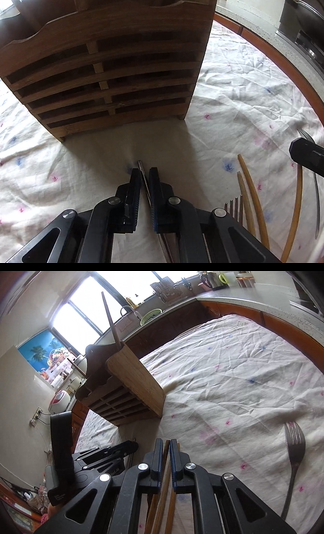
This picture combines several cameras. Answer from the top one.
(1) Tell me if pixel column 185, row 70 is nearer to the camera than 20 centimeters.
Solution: Yes
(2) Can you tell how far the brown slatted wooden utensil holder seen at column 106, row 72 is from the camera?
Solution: Roughly 8.7 centimeters
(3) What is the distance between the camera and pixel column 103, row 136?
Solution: Roughly 14.0 centimeters
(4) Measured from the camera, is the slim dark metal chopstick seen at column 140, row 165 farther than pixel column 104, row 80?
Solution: Yes
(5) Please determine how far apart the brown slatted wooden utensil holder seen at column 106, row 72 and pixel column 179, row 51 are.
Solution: Roughly 4.9 centimeters
